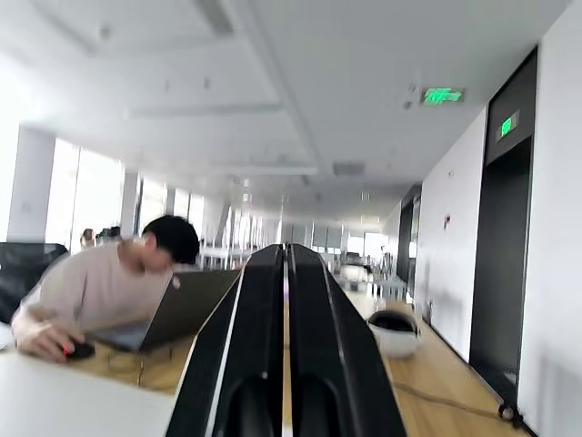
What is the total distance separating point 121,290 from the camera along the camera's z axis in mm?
1023

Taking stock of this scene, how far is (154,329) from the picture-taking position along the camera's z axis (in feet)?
2.38

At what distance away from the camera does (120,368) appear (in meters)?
0.65

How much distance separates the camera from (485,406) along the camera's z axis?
61.3 cm

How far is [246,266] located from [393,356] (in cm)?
93.0

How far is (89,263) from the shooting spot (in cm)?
97.6

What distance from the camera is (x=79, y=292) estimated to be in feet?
3.07

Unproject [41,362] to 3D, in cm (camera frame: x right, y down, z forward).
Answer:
(-57.4, 29.7, 62.9)

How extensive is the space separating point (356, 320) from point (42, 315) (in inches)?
44.08

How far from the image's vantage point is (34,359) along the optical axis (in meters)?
0.64

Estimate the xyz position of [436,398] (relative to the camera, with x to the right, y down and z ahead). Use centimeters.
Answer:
(33.7, 37.9, 63.7)

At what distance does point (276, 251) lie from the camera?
0.278ft

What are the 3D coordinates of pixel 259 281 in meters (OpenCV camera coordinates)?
(-0.008, 0.012, 0.071)

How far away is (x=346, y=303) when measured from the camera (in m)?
0.07
